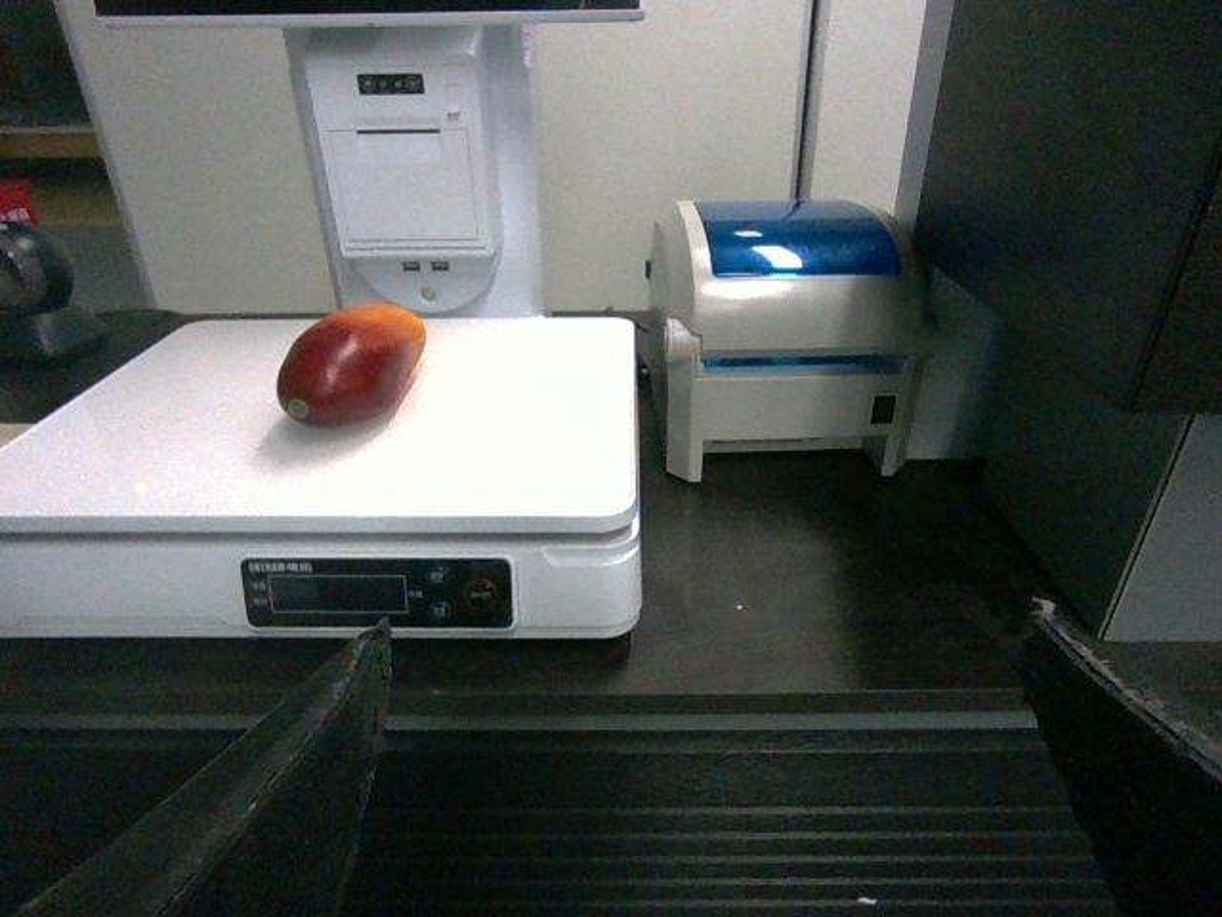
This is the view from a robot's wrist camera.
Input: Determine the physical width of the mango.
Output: Looks like 73 millimetres.
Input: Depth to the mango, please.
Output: It's about 411 millimetres away.
